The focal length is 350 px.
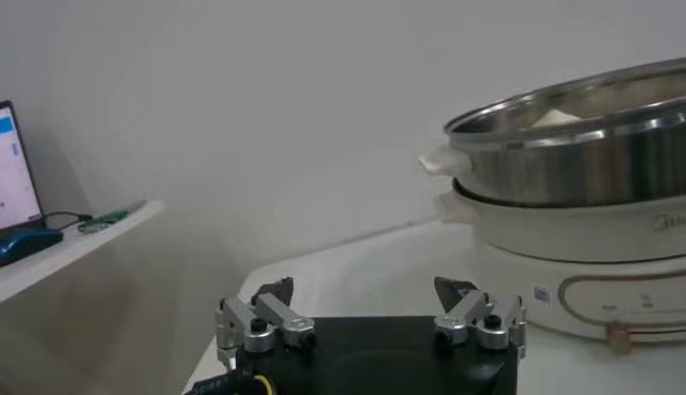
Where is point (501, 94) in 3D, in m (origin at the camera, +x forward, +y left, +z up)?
(0.671, -0.296, 0.202)

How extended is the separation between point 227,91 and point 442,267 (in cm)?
51.2

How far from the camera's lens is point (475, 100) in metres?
0.676

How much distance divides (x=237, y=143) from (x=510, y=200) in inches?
21.38

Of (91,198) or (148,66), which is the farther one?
(91,198)

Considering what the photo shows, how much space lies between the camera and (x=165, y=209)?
753 mm

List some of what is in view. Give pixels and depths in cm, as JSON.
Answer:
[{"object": "steamer", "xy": [568, 150], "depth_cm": 28.1}]

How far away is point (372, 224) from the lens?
0.751m

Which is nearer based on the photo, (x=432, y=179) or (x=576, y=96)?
(x=576, y=96)

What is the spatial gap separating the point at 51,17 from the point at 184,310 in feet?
2.112

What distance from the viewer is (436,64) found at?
66.0 cm

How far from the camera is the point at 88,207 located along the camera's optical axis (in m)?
0.753

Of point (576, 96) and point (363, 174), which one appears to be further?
point (363, 174)

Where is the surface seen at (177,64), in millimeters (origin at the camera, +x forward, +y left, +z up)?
(671, 325, 260)

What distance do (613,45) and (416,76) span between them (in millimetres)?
364

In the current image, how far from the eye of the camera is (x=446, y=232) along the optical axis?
66.1 cm

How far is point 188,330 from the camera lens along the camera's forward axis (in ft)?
2.731

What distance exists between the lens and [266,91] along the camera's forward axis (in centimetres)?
68.1
